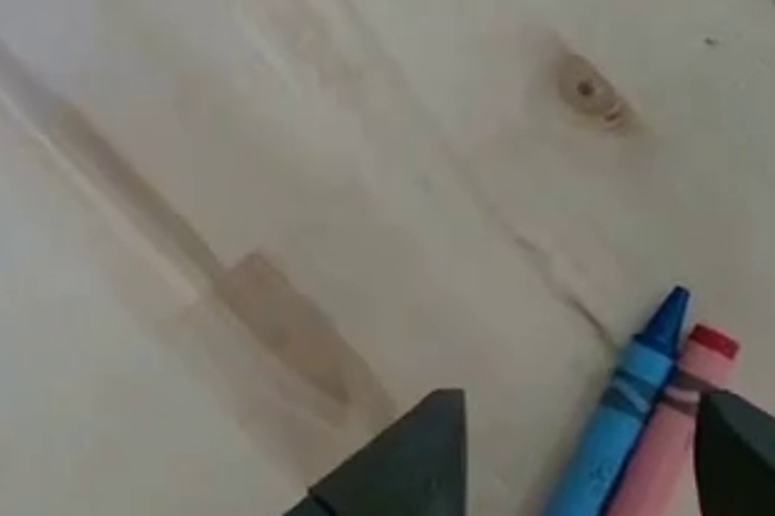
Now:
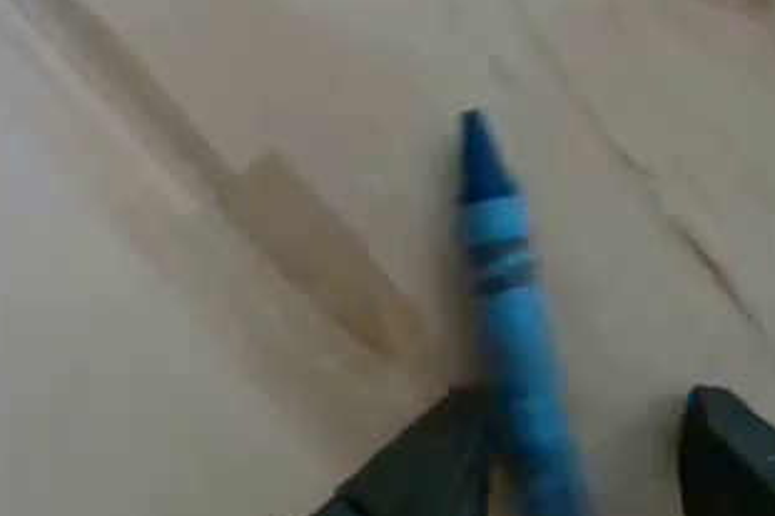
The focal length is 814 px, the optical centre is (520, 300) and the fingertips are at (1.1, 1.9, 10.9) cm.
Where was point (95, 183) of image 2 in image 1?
[123, 279]
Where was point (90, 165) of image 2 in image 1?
[119, 267]
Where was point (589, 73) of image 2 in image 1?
[491, 180]
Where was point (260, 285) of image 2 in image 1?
[247, 354]
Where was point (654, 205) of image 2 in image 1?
[543, 275]
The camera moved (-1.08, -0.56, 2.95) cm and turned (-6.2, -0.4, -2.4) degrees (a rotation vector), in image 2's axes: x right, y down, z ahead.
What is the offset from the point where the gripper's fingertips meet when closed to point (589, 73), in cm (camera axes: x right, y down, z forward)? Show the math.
In image 1: (491, 180)
Lens distortion: small
Corrected for the turn = (491, 180) rotated by (6.2, 0.4, 2.4) degrees = (503, 87)
Parallax in x = 503 - 589 = -86 px
Pixels from centre = 503 - 520 = -17 px
Depth = (focal length * move right - pixels from centre * move ahead) / parallax = (814 * (-1.08) - (-17) * 2.95) / (-86) = (-879.12 - (-50.15)) / (-86) = -828.97 / (-86) = 9.6 cm
Right of the camera = (x - centre x) * depth / focal length = (589 - 520) * 9.6 / 814 = 0.8 cm
Down from the camera = (y - centre y) * depth / focal length = (73 - 300) * 9.6 / 814 = -2.7 cm
From the fingertips = (right, down, depth) - fingertips = (0.8, -2.7, 9.6) - (1.1, 1.9, 10.9) = (-0.3, -4.6, -1.3) cm
Between the fingers? no
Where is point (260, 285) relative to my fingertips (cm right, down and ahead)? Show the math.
In image 1: (247, 354)
Lens distortion: small
Corrected for the turn = (247, 354) rotated by (6.2, 0.4, 2.4) degrees = (253, 254)
Parallax in y = 254 - 285 = -31 px
Pixels from centre = 254 - 300 = -46 px
Depth = (focal length * move down - pixels from centre * move ahead) / parallax = (814 * (-0.56) - (-46) * 2.95) / (-31) = (-455.84 - (-135.7)) / (-31) = -320.14 / (-31) = 10.3 cm
Right of the camera = (x - centre x) * depth / focal length = (260 - 520) * 10.3 / 814 = -3.3 cm
Down from the camera = (y - centre y) * depth / focal length = (285 - 300) * 10.3 / 814 = -0.2 cm
From the fingertips = (right, down, depth) - fingertips = (-3.3, -0.2, 10.3) - (1.1, 1.9, 10.9) = (-4.4, -2.1, -0.6) cm
Between the fingers? no
